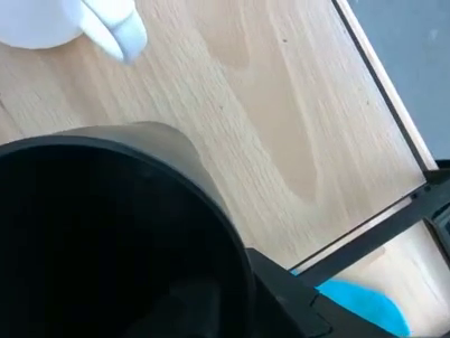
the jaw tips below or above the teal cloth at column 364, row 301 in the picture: above
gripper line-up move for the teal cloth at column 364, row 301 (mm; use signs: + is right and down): (+155, +174)
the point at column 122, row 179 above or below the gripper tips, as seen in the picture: above
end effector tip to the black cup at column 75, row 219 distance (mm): 77
